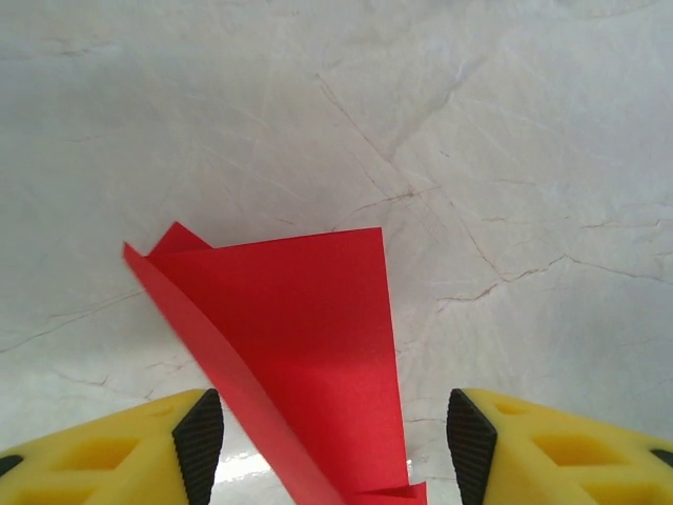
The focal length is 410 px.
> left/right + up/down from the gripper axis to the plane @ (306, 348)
left by 0.9 cm and down by 2.2 cm
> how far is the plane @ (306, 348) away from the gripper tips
~5.5 cm
